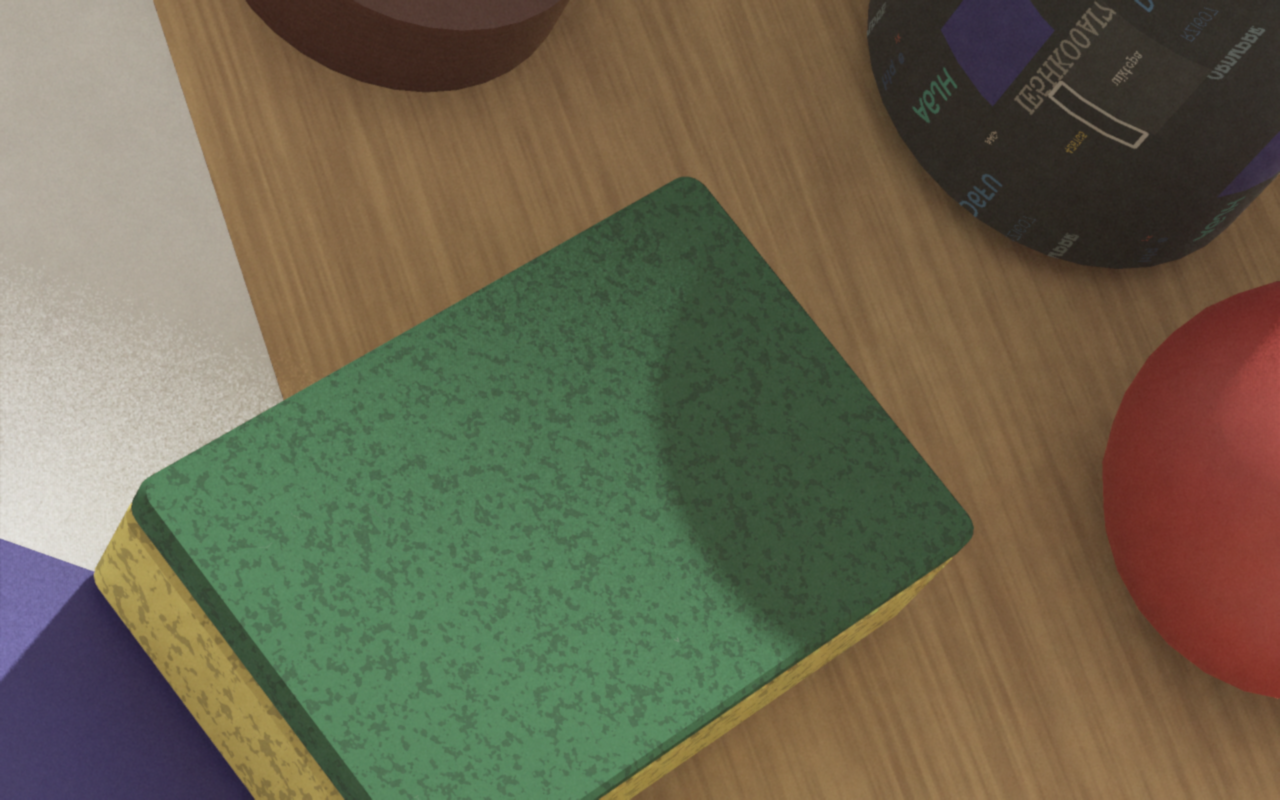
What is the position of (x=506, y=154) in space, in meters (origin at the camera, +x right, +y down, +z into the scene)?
(-0.022, -0.041, 0.612)

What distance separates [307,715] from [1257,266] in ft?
0.734

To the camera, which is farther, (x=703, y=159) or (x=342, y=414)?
(x=703, y=159)

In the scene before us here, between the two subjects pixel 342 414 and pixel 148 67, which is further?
pixel 148 67

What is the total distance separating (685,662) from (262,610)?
64mm

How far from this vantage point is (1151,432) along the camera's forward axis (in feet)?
1.913

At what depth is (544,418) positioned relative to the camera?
55.4 centimetres

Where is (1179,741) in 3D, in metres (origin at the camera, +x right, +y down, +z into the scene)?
(0.089, 0.056, 0.605)

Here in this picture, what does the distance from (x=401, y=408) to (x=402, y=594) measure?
0.100 feet

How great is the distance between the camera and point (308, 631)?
1.716 ft

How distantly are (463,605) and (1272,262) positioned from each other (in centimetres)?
19.7

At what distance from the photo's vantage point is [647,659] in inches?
21.29

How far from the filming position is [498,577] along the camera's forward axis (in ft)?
1.766

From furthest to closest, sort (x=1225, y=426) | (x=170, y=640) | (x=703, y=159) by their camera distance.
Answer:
(x=703, y=159) > (x=1225, y=426) > (x=170, y=640)

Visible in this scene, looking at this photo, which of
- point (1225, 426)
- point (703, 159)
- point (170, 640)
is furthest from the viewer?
point (703, 159)

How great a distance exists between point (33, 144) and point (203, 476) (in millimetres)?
80

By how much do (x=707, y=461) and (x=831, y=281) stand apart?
0.073 metres

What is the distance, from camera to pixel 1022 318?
635 mm

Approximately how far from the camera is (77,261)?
1.882 ft

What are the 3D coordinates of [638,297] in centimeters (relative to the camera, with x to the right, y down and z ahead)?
(0.0, -1.6, 57.1)

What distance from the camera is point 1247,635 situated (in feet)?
1.893

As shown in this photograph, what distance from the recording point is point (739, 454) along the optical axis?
0.564 meters
